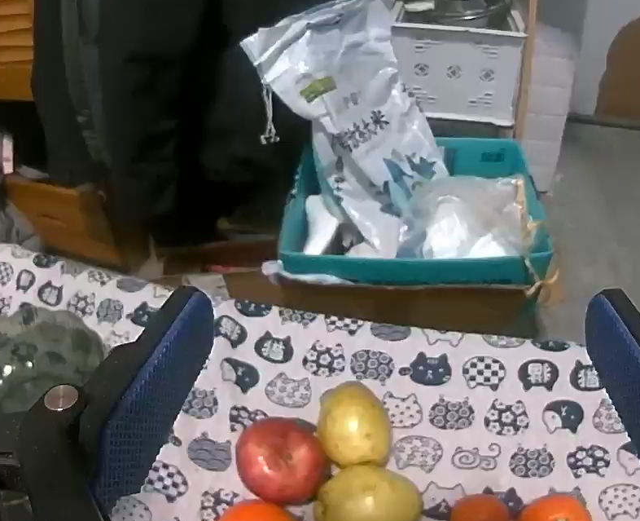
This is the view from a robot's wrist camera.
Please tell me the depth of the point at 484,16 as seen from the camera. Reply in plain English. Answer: 78.5 cm.
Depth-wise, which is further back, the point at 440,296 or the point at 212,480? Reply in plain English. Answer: The point at 440,296 is deeper.
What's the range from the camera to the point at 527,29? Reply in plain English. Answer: Roughly 68.5 cm from the viewpoint.
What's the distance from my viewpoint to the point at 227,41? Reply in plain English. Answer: Close to 66.7 cm.
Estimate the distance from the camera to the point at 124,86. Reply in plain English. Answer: About 63.1 cm from the camera.
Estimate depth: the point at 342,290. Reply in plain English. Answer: Looks like 66.5 cm.
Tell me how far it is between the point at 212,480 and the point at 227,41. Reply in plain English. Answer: About 56.5 cm, straight-line.
